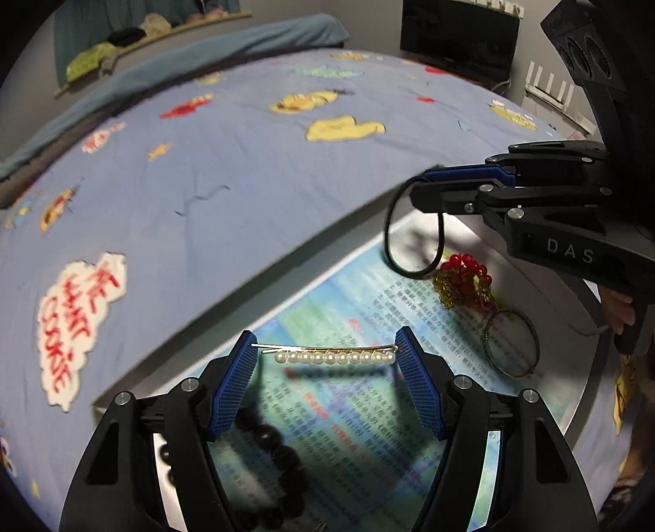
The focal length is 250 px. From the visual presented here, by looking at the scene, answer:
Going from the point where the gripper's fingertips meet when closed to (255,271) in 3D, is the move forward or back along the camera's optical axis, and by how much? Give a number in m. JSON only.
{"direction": "forward", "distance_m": 0.034}

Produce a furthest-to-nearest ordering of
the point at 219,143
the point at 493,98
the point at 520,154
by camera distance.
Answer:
the point at 493,98 > the point at 219,143 > the point at 520,154

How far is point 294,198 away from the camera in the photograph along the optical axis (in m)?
0.202

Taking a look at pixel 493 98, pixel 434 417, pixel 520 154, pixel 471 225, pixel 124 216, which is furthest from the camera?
pixel 493 98

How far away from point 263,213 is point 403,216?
10.8 centimetres

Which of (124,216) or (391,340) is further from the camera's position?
(124,216)

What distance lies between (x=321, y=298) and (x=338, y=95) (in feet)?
1.249

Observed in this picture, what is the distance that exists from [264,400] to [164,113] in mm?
611

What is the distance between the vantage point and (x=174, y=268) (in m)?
0.167

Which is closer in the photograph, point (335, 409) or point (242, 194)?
point (335, 409)

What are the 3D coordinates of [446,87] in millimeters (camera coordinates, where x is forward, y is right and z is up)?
(439, 287, 443)

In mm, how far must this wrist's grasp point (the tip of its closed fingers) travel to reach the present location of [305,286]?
35

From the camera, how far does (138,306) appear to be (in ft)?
0.489

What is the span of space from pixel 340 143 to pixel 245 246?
16.2cm

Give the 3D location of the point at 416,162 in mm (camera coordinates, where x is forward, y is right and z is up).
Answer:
(229, 91, 110)

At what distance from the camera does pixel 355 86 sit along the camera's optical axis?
39.3cm

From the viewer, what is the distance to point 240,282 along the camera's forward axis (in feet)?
0.525

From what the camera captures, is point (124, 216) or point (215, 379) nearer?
point (215, 379)

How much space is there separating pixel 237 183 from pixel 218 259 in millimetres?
90

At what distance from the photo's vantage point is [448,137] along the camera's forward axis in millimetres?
270

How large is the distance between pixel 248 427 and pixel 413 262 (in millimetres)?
141

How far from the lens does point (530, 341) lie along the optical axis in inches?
4.89

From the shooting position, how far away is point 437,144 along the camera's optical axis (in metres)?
0.256

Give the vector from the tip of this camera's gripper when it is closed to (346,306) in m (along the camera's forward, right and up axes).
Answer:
(0.017, 0.011, 0.014)

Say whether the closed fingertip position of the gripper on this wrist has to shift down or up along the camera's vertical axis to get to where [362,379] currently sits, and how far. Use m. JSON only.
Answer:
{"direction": "down", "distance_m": 0.023}

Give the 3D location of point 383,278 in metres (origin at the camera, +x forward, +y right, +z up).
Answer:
(0.155, 0.035, -0.005)

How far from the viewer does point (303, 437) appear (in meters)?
0.108
